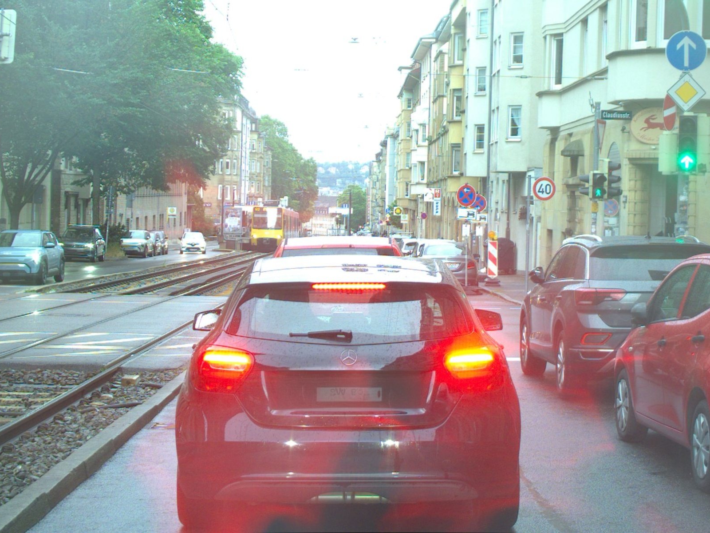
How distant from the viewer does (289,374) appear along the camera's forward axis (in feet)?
24.3

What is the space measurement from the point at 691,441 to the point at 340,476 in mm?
3145

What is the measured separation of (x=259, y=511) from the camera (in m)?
7.46

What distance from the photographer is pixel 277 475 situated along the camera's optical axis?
740 cm

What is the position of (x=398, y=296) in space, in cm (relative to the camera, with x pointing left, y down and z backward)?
(-21, 15, -751)

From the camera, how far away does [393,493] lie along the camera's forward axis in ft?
24.3

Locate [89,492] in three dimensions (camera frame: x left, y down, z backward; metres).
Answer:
(1.62, 1.37, -9.34)

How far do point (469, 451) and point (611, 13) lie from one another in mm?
35209

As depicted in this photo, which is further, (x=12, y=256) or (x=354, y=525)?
(x=12, y=256)

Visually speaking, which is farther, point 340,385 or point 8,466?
point 8,466

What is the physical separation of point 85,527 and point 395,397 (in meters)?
1.89

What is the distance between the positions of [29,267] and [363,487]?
3681cm

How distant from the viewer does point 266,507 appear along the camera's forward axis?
7.32 meters

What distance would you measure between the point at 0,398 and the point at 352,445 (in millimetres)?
8699

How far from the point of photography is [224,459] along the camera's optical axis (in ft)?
24.3

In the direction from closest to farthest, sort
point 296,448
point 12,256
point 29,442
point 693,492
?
point 296,448
point 693,492
point 29,442
point 12,256

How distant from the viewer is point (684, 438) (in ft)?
32.4

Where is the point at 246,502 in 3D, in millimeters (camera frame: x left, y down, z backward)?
(533, 1147, -7458)

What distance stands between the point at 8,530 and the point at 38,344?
1236 cm

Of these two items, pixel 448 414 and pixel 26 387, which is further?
pixel 26 387

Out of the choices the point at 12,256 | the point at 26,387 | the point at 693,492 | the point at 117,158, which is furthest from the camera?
the point at 117,158

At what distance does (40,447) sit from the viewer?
1151cm

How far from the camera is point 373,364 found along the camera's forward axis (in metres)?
7.43
